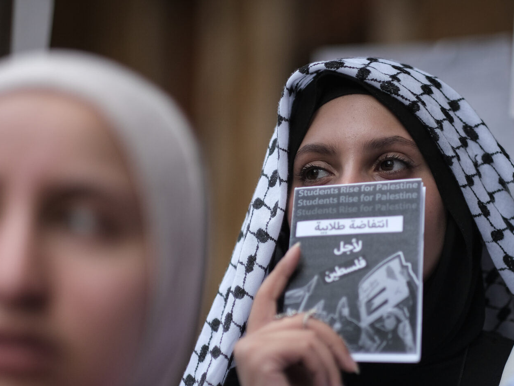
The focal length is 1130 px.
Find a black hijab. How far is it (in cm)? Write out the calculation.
Location: (460, 231)
Edges: (329, 71), (477, 335)
Apparent span = √((477 − 329)² + (335 − 71)²) = 303 px
True span ≈ 24.4 cm
Depth = focal length × true span ÷ apparent span = 1130 × 24.4 ÷ 303 = 91.0 cm
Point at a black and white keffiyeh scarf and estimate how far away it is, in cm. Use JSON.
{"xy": [268, 215], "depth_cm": 89.8}
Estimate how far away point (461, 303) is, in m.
0.898
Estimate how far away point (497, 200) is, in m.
0.902
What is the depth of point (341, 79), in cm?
94.7
